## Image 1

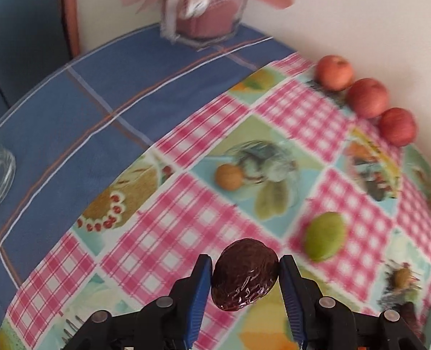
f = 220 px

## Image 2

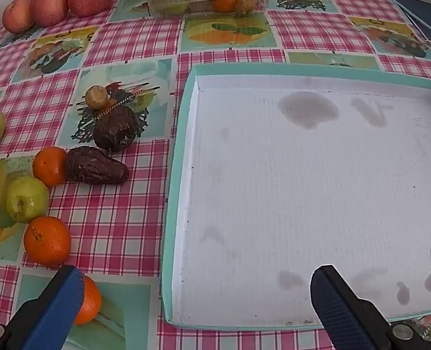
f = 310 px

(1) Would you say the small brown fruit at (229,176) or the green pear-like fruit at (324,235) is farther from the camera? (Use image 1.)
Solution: the small brown fruit
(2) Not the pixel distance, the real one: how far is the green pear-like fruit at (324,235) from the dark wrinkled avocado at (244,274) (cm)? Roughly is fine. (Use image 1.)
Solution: 11 cm
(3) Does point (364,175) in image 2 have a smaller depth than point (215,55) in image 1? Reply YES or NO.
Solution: YES
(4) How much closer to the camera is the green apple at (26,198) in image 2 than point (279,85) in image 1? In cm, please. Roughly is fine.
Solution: 11 cm
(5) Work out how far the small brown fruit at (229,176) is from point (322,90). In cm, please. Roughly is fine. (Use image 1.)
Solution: 27 cm
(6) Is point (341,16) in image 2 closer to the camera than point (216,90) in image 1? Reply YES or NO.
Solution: NO
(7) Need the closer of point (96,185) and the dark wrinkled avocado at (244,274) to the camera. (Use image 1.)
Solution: the dark wrinkled avocado at (244,274)
